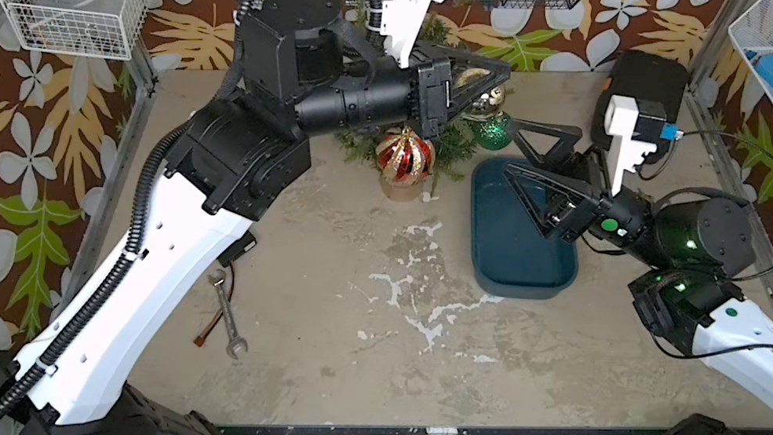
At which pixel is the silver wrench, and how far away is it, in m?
(216, 277), 0.936 m
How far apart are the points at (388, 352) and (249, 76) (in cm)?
58.8
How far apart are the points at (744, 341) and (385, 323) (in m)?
0.514
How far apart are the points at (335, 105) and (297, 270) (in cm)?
56.2
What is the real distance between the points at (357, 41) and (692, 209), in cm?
34.1
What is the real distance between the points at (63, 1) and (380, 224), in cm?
60.6
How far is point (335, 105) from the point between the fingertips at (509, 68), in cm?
16.4
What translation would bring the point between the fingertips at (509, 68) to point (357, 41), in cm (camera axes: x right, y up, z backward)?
-12.9, 0.6, 11.2
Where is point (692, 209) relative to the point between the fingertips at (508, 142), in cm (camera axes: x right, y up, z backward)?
15.3, -5.9, 6.3
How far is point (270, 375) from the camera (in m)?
0.851
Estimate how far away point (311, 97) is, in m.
0.455
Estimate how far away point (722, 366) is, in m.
0.534
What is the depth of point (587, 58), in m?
1.255
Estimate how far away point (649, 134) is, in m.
0.525
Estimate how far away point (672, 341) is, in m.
0.579
